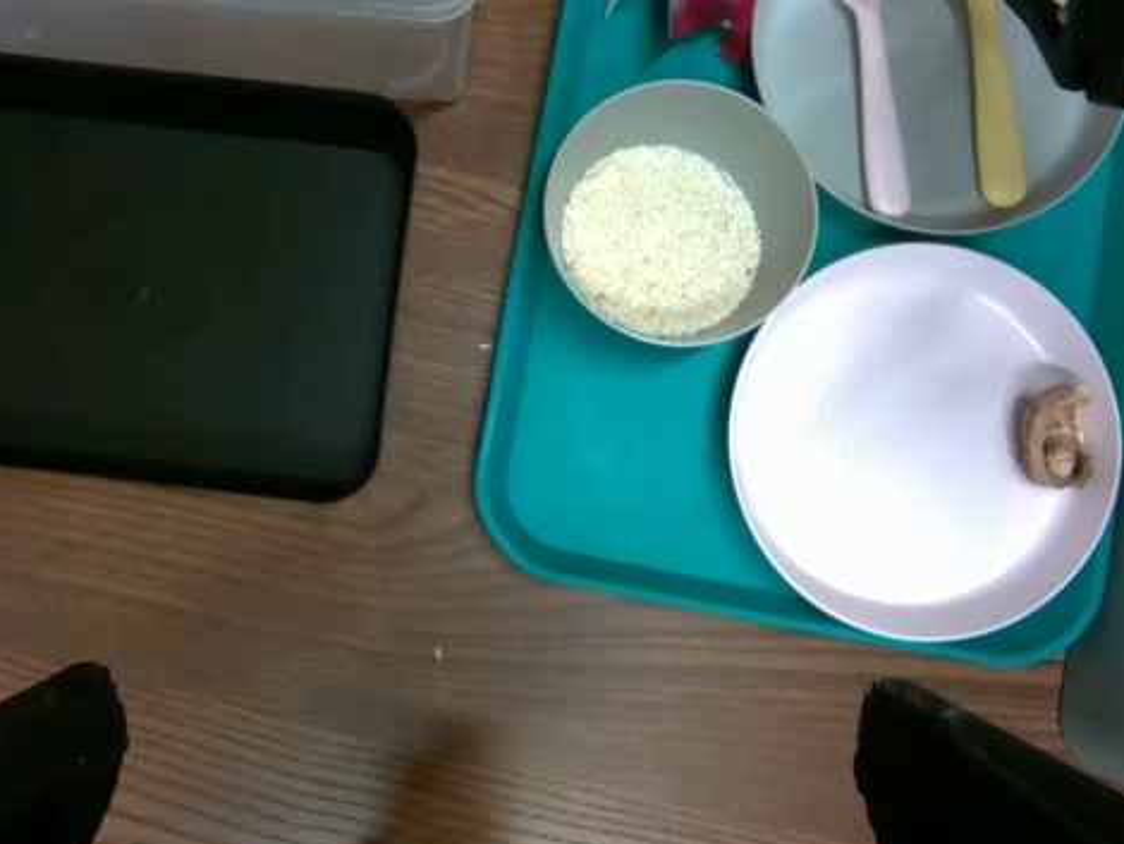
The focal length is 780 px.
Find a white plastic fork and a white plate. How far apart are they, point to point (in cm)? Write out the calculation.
White plastic fork: pixel (886, 178), depth ≈ 38.4 cm
White plate: pixel (907, 527), depth ≈ 37.6 cm
Gap in the image plane ≈ 17.3 cm
Depth gap = 38.4 − 37.6 = 0.8 cm
Straight-line distance = √(gap in the image plane² + depth gap²) = √(17.3² + 0.8²) = 17.3 cm
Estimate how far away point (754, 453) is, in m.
0.372
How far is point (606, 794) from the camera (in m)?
0.373
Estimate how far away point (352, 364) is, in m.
0.384
